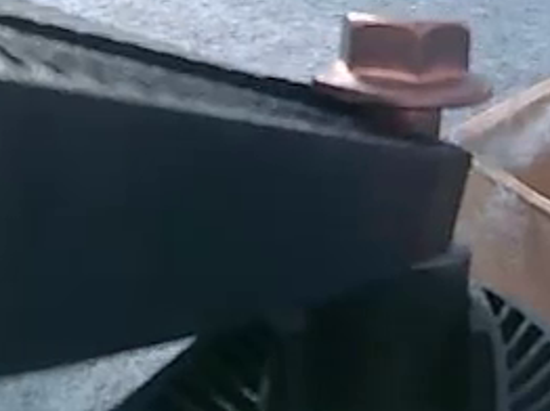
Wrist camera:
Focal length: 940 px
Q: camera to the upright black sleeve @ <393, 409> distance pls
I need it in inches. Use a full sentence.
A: The distance between the lens and the upright black sleeve @ <393, 409> is 4.6 in.
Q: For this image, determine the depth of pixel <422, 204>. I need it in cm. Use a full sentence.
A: From the viewpoint of this photo, pixel <422, 204> is 10.8 cm away.
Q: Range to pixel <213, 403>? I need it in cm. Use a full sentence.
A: The camera sees pixel <213, 403> at a depth of 10.0 cm.
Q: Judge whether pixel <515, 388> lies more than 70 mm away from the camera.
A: yep
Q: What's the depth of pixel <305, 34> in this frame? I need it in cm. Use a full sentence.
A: From where the picture was taken, pixel <305, 34> is about 39.7 cm away.
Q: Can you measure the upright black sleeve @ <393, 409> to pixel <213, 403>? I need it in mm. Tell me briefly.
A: Straight-line distance, the upright black sleeve @ <393, 409> to pixel <213, 403>: 26 mm.
